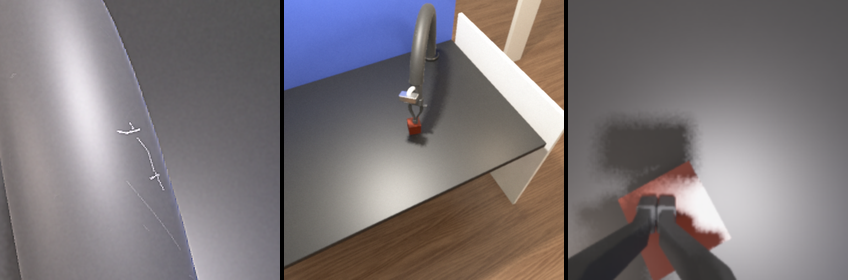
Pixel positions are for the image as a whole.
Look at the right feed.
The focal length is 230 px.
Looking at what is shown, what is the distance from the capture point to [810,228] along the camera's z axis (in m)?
0.204

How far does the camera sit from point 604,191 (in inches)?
7.60

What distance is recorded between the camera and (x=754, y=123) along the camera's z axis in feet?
0.697

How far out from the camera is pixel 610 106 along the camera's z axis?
0.203 metres

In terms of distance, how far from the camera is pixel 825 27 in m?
0.232

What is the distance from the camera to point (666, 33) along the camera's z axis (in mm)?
219

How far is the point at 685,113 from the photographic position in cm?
20.9

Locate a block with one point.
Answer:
(689, 215)
